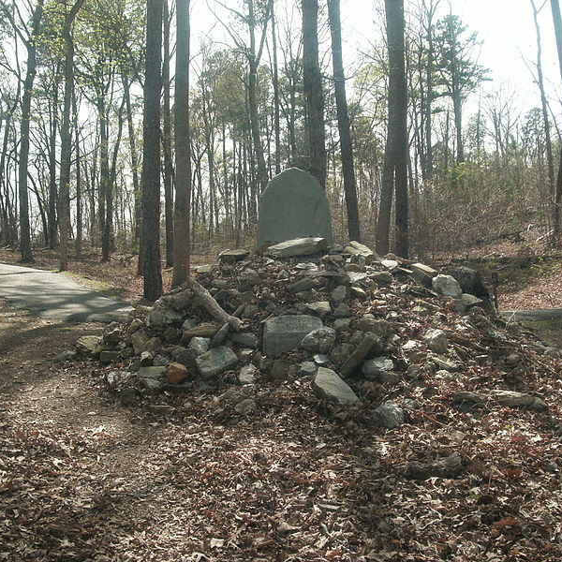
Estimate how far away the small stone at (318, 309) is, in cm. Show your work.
Endpoints: (306, 308), (330, 305)
Actual size ≈ 27.8 cm
Size in the image = √((330 - 306)² + (308 - 305)²) = 24 px
Focal length ≈ 500 px
Depth = focal length × actual size / size in the image = 500 × 27.8 / 24 = 579.2 cm
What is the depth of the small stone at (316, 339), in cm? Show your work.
Endpoints: (301, 339), (335, 339)
Actual size ≈ 35.7 cm
Size in the image = 335 - 301 = 34 px
Depth = focal length × actual size / size in the image = 500 × 35.7 / 34 = 525.0 cm
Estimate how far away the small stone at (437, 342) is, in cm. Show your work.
Endpoints: (438, 328), (438, 353)
Actual size ≈ 26.2 cm
Size in the image = 353 - 328 = 25 px
Depth = focal length × actual size / size in the image = 500 × 26.2 / 25 = 524.0 cm
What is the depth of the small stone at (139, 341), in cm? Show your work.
Endpoints: (139, 331), (139, 354)
Actual size ≈ 28.4 cm
Size in the image = 354 - 331 = 23 px
Depth = focal length × actual size / size in the image = 500 × 28.4 / 23 = 617.4 cm
